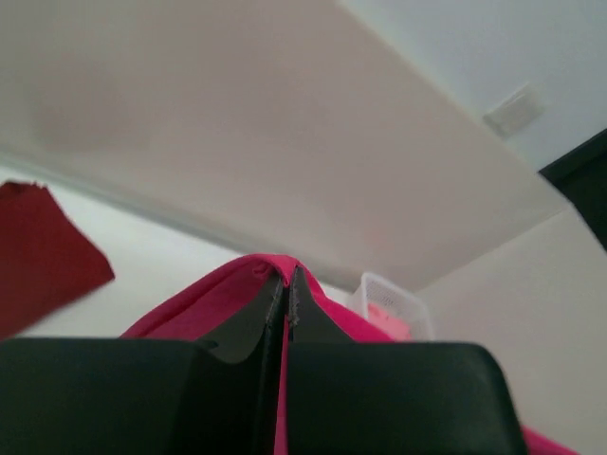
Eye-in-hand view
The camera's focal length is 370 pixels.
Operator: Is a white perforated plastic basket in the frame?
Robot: yes
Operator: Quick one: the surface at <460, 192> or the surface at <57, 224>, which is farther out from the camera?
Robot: surface at <460, 192>
